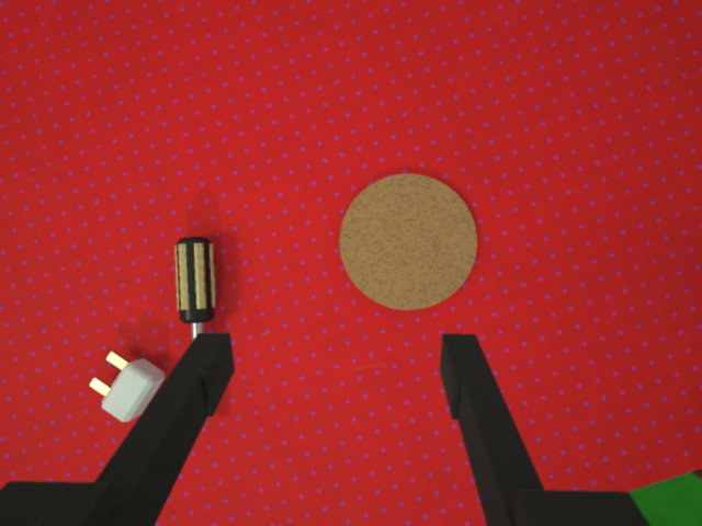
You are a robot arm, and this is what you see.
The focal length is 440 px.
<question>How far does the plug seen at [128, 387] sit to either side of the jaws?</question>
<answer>left: 0.153 m</answer>
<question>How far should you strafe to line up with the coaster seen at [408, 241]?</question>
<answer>right: 0.040 m</answer>
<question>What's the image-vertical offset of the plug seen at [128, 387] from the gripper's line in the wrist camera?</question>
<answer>down: 0.114 m</answer>
